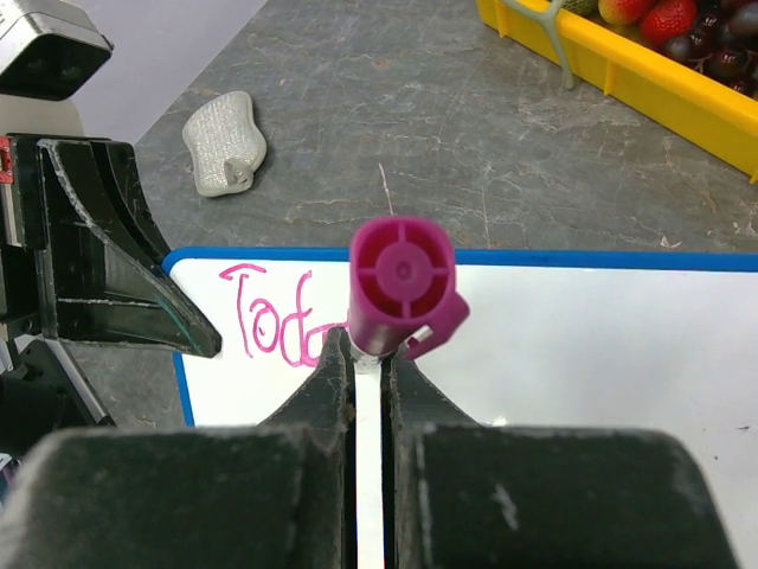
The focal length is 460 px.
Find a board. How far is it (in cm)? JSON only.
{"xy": [575, 338], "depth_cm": 17.3}
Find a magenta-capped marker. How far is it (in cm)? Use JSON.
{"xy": [404, 293], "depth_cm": 6.1}
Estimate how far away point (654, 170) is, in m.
0.333
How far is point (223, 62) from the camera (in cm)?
60.4
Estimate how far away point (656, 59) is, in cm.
29.7
